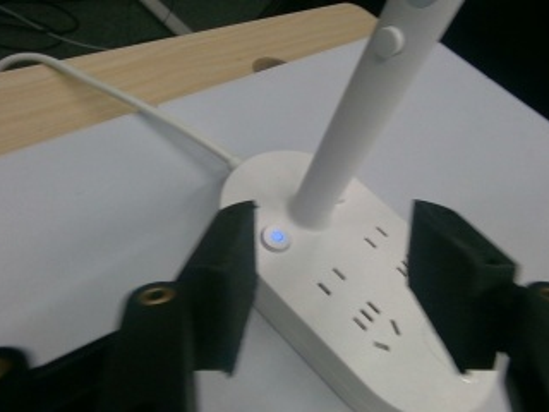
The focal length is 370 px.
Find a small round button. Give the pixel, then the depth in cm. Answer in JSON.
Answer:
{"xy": [277, 237], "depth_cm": 19.6}

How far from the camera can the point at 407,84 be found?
0.136 meters

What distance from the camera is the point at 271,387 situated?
18.3 centimetres

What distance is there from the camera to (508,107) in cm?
42.6

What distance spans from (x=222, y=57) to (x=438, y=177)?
0.782 feet

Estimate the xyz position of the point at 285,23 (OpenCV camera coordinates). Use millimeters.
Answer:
(14, -223, 452)

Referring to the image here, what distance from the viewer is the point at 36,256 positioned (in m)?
0.194

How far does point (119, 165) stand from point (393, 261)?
0.177 metres

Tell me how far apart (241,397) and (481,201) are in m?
0.253

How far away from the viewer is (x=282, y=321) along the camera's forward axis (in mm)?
190

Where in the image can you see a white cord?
[120, 98]

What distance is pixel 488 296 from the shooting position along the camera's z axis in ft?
0.227

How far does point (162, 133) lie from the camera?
0.867ft

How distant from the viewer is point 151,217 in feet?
0.730

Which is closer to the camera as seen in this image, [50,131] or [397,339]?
[397,339]

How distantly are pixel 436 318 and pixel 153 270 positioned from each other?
0.157 metres

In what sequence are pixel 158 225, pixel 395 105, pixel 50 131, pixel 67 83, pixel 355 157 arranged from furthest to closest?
1. pixel 67 83
2. pixel 50 131
3. pixel 158 225
4. pixel 355 157
5. pixel 395 105

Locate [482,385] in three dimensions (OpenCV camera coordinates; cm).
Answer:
(10.3, 8.9, 17.6)
